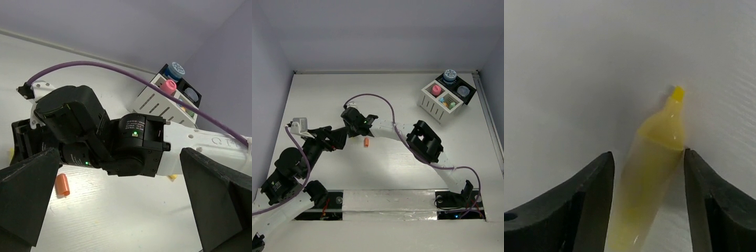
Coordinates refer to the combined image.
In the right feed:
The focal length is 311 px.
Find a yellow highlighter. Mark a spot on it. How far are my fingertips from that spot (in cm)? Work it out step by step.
Where the fingertips would meet: pixel (648, 158), depth ≈ 14.9 cm
Yellow highlighter: pixel (646, 178), depth ≈ 14.9 cm
Forward = object depth − fingertip depth = 14.9 − 14.9 = 0.0 cm
Right of the fingertips ≈ -0.1 cm
Down from the fingertips ≈ 1.0 cm
Total distance = √(forward² + right² + down²) = √(0.0² + (-0.1)² + 1.0²) = 1.0 cm
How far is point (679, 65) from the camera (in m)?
0.143
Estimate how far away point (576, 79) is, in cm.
15.3
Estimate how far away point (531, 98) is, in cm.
15.9
